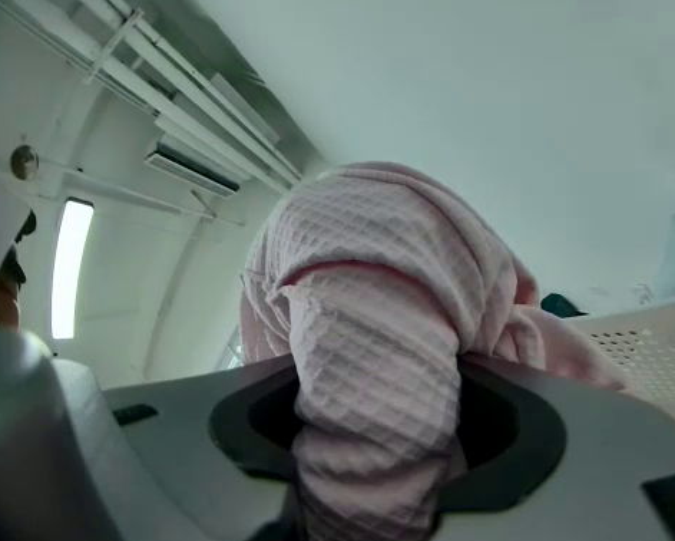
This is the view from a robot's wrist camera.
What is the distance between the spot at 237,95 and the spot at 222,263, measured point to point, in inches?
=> About 75.8 in
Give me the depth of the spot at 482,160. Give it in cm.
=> About 52.9 cm
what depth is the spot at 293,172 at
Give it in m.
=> About 2.151 m
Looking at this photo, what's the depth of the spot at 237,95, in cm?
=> About 125.3 cm
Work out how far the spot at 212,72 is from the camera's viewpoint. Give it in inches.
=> About 41.4 in
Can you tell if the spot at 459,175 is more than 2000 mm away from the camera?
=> Nope
